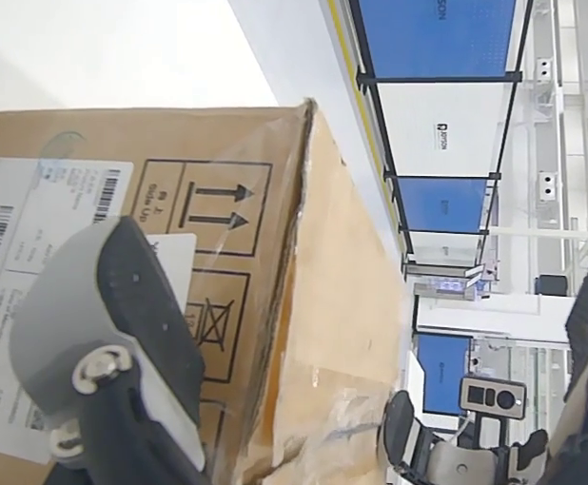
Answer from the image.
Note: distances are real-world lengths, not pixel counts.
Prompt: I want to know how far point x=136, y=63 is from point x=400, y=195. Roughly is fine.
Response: ~409cm.

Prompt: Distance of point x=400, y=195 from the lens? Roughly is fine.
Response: ~423cm.

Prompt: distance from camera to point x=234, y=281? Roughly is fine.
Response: ~15cm.

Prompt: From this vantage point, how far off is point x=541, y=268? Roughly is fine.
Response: ~569cm.

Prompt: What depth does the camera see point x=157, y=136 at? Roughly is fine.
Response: ~17cm.

